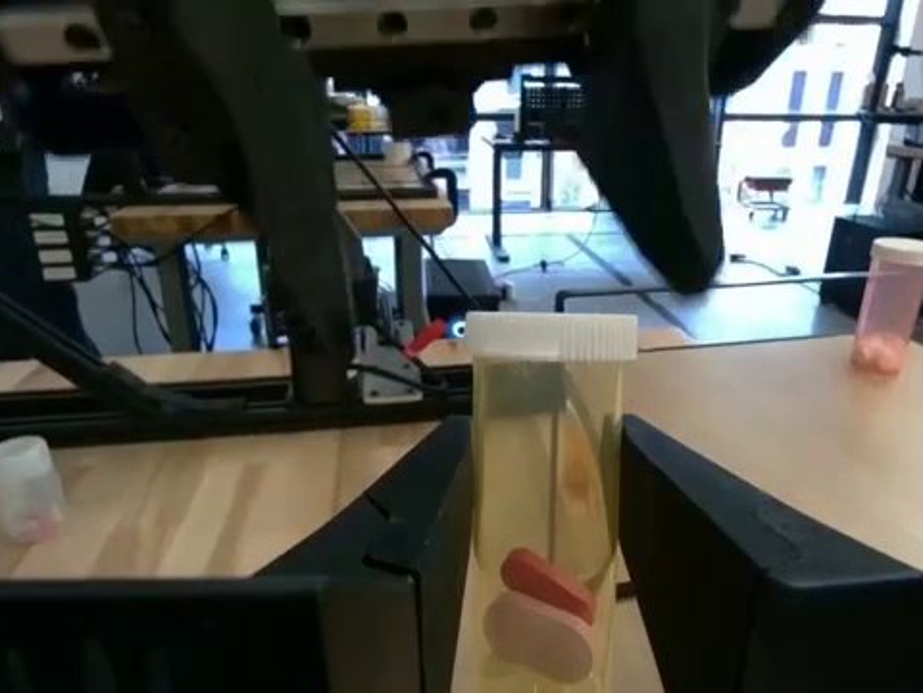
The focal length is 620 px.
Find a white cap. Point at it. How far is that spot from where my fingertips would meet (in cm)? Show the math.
Where the fingertips would meet: at (556, 446), depth ≈ 10.9 cm
White cap: at (506, 335), depth ≈ 10.0 cm
Ahead = object depth - fingertip depth = 10.0 - 10.9 = -0.9 cm
Right of the fingertips ≈ -0.9 cm
Down from the fingertips ≈ -1.9 cm
Straight-line distance = √(ahead² + right² + down²) = √((-0.9)² + (-0.9)² + (-1.9)²) = 2.3 cm
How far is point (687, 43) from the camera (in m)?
0.11
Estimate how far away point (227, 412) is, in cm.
51.0
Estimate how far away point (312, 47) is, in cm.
13.0
